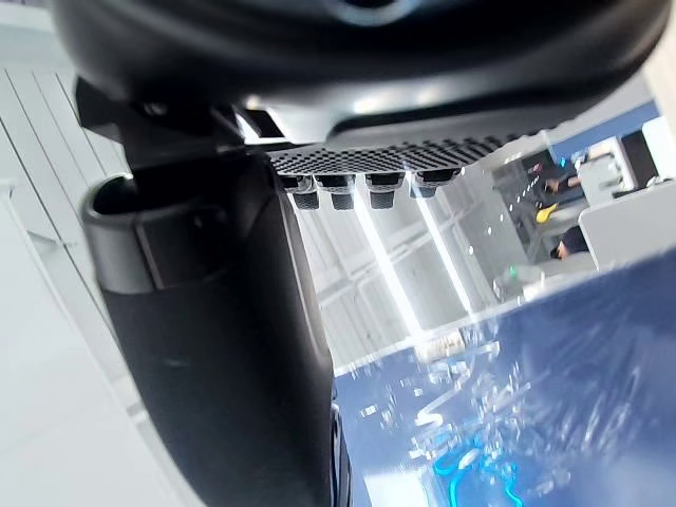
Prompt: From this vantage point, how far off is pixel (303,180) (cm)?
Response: Around 13.8 centimeters.

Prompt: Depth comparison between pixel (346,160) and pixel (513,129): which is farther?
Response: Pixel (346,160), I'd say.

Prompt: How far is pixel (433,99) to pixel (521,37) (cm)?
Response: ~1.3 centimeters

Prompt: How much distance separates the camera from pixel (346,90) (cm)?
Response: Depth: 4.5 centimeters.

